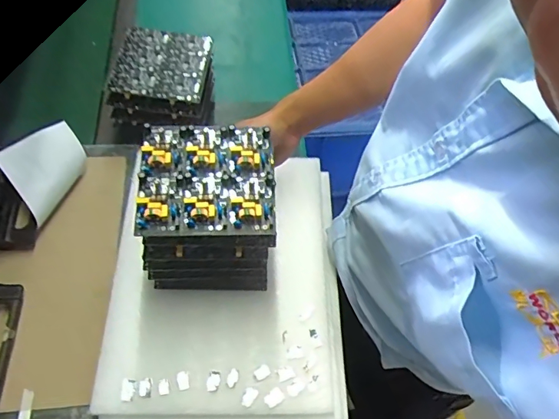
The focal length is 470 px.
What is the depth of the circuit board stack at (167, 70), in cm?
71.5
